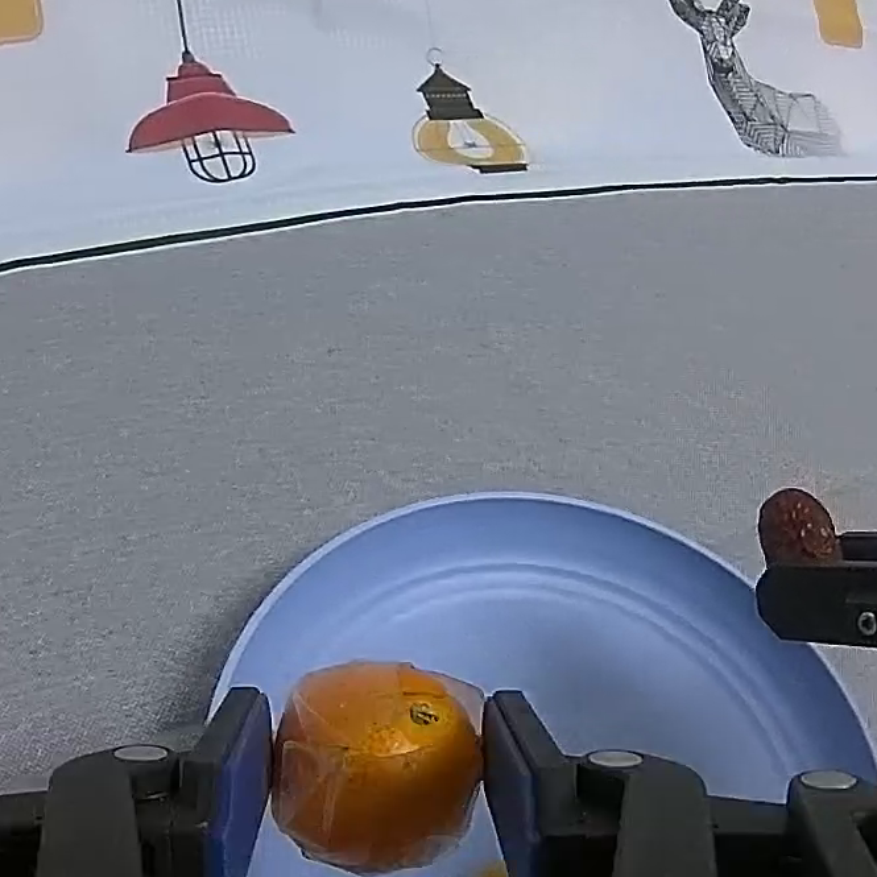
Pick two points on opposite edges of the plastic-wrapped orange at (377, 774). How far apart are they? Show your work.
Real size ~ 3.4 cm
Edges: (373, 874), (382, 662)
Size in the image = sqrt((382 - 373)**2 + (874 - 662)**2) = 212 px
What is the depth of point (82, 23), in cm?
40.9
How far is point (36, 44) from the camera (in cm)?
40.0
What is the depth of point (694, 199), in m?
0.515
